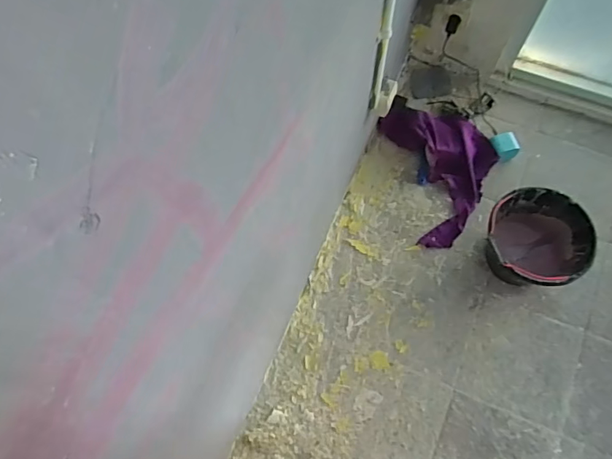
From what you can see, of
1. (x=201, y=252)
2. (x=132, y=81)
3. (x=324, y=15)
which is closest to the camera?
(x=132, y=81)

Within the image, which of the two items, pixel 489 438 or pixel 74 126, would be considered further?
pixel 489 438

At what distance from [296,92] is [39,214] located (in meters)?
0.452

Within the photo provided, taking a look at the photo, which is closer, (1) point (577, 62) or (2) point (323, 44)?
(2) point (323, 44)

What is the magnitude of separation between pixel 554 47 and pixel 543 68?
70mm

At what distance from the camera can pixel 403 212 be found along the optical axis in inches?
61.45

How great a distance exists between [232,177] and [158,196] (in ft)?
0.509

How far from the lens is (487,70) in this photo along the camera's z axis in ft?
5.319

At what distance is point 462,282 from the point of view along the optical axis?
1480 mm

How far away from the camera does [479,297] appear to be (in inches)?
57.58

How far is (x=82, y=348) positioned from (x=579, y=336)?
138.4cm

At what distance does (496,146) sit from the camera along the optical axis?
1521 millimetres

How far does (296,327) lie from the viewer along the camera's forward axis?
1452mm

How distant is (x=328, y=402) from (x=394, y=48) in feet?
3.538

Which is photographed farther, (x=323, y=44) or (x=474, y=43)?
(x=474, y=43)

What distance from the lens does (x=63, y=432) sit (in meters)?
0.434

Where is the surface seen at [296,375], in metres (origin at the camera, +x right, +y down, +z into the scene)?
(-0.027, 0.421, 1.411)

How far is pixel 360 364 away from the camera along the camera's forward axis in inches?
56.01

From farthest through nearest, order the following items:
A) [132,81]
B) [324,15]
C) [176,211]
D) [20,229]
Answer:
[324,15]
[176,211]
[132,81]
[20,229]

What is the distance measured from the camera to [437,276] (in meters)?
1.493

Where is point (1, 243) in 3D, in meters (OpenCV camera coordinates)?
(-0.178, 0.008, 0.287)

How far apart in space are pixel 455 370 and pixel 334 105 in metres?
0.888

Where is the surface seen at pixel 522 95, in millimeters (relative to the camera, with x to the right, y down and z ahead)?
(714, -443, 1621)
